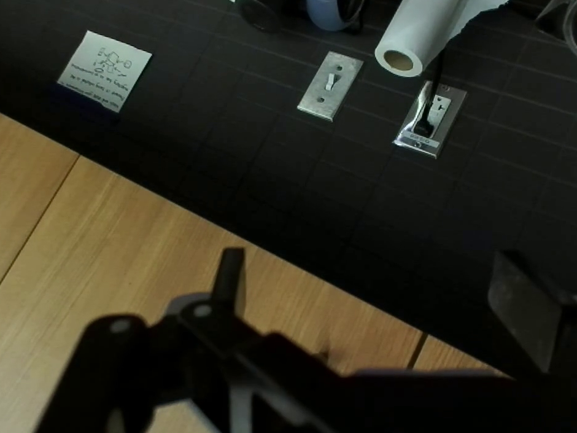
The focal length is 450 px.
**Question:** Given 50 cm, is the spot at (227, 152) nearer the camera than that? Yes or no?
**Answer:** No.

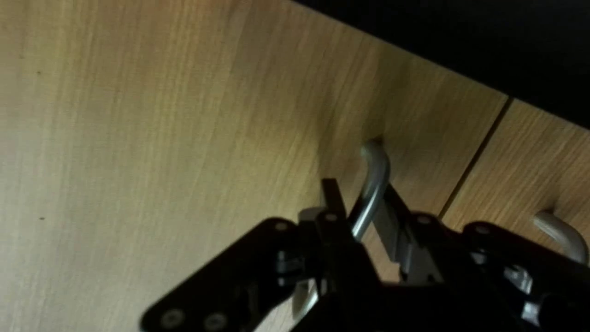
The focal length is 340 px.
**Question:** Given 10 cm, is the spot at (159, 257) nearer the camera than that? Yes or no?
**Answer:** No.

